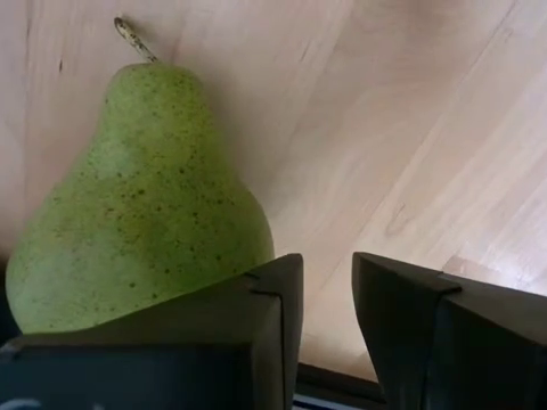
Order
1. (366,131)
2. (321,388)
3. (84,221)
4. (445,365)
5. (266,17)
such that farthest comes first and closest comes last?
(321,388) → (366,131) → (266,17) → (84,221) → (445,365)

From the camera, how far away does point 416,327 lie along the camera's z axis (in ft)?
0.222

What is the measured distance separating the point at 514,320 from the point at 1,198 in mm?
184

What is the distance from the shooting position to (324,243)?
6.62 inches

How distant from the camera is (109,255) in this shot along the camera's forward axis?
9.2 cm

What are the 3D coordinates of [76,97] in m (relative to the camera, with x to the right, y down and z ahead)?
(-0.069, -0.038, 0.132)

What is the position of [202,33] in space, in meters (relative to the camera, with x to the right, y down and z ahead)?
(-0.023, -0.055, 0.119)

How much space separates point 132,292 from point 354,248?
0.349 feet

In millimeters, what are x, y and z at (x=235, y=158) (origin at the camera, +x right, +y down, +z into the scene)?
(-15, -18, 144)

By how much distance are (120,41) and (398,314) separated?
0.116 m

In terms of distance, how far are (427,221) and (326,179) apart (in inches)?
2.01

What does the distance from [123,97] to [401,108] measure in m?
0.091

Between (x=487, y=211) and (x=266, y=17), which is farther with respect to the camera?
(x=487, y=211)

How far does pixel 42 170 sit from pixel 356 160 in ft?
0.407

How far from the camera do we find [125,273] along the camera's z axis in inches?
3.61

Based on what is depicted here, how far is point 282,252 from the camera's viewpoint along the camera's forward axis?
172 mm

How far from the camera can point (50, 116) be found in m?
0.137

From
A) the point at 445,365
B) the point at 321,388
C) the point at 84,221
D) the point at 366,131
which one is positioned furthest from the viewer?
the point at 321,388

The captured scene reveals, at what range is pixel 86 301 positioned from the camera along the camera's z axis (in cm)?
9.1

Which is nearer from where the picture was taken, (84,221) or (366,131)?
(84,221)

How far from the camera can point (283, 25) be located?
116 mm

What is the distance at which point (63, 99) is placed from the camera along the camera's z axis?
0.133 m
